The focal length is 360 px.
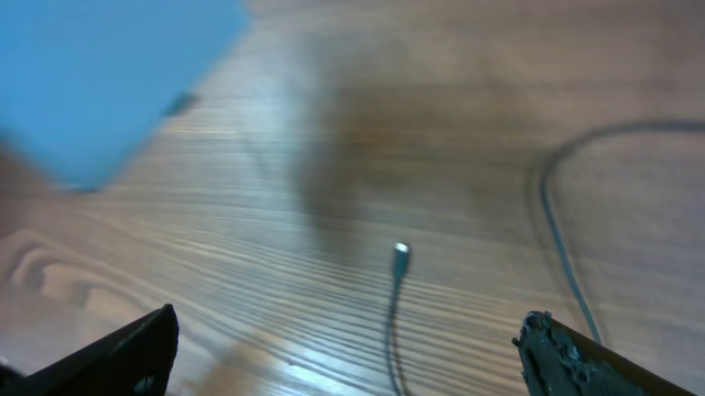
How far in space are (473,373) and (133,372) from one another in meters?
0.299

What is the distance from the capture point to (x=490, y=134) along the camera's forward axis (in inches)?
12.37

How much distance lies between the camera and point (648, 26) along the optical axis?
273mm

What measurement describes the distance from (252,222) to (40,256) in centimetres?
45.4

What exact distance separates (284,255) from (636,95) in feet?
1.141

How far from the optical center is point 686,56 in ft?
0.859

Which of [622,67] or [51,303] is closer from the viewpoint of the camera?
[622,67]

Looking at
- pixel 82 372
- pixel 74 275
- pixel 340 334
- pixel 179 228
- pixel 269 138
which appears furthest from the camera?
pixel 74 275

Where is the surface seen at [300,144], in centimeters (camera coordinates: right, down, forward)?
(-5.4, -5.8, 39.7)

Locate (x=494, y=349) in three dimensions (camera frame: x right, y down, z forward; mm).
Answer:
(123, 129, 301)

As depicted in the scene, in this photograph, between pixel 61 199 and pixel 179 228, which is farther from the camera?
pixel 61 199

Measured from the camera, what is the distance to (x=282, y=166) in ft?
1.326

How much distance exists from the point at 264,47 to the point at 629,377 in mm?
450

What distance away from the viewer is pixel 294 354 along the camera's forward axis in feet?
1.250

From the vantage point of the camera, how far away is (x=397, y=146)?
350 mm

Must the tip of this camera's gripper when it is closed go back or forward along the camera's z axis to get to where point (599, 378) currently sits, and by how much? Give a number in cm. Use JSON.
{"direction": "back", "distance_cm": 2.9}

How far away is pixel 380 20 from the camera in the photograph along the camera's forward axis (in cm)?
36.8

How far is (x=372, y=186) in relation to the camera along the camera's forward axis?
0.357m

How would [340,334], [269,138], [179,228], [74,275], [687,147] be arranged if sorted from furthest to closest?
[74,275] → [179,228] → [269,138] → [340,334] → [687,147]

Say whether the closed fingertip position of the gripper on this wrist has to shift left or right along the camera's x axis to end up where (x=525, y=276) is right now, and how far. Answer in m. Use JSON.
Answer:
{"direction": "right", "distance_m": 0.147}

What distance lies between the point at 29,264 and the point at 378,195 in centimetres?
64.4

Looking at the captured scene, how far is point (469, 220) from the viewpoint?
0.317 m

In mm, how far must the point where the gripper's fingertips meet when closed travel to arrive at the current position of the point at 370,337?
273

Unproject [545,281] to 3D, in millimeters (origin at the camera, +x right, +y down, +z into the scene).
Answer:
(160, 68, 289)

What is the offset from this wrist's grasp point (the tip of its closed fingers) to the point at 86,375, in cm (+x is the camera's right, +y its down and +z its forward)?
(-4.7, -0.3, -3.2)

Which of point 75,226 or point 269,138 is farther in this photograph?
point 75,226

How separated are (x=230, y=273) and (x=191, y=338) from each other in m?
0.105
